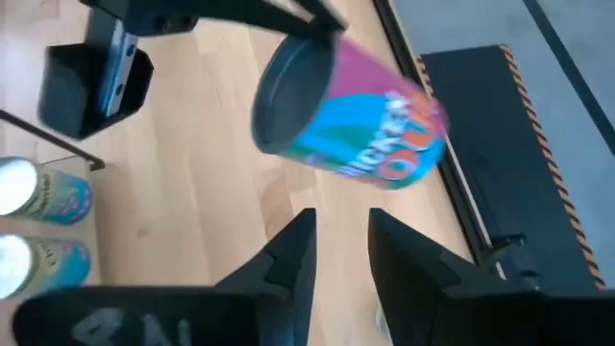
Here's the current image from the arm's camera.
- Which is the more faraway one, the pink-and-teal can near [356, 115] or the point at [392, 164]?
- the point at [392, 164]
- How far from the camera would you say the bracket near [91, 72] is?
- about 13.5 centimetres
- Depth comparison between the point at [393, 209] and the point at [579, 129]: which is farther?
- the point at [579, 129]
